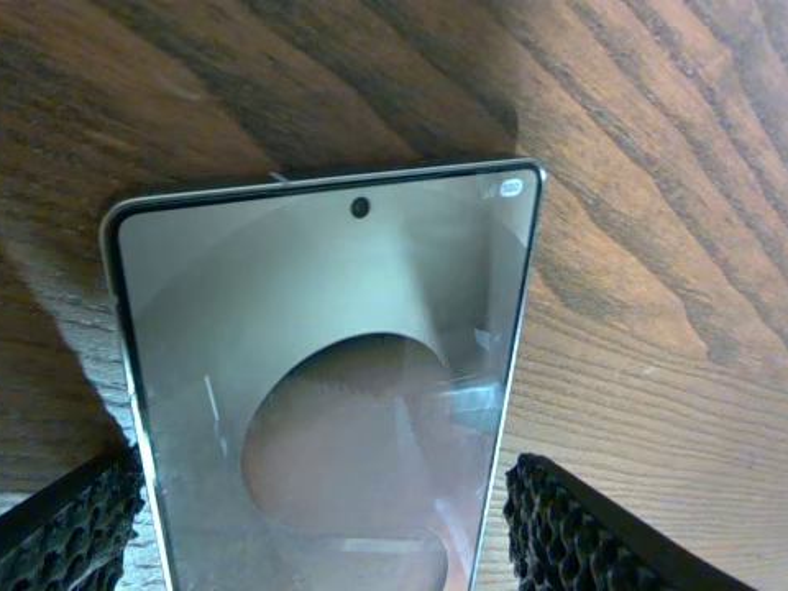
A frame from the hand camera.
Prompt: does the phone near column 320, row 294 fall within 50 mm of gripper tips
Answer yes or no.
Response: Yes.

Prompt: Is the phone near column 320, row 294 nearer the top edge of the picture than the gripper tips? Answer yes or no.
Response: Yes.

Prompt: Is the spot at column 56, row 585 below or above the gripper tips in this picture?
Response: Below.

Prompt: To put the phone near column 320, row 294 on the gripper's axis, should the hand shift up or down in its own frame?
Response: Up.

